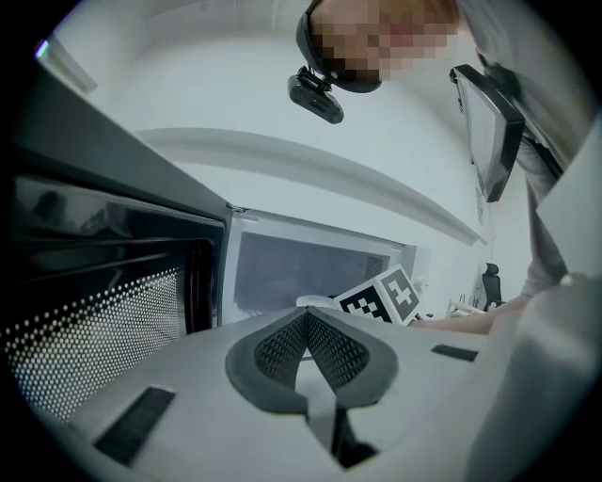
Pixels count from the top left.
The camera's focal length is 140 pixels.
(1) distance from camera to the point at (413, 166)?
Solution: around 815 millimetres
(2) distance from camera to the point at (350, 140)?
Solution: around 703 millimetres
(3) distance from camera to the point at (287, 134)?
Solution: around 629 millimetres
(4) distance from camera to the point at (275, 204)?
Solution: around 776 millimetres
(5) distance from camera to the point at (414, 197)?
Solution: around 898 millimetres
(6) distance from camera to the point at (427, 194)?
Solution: around 848 millimetres
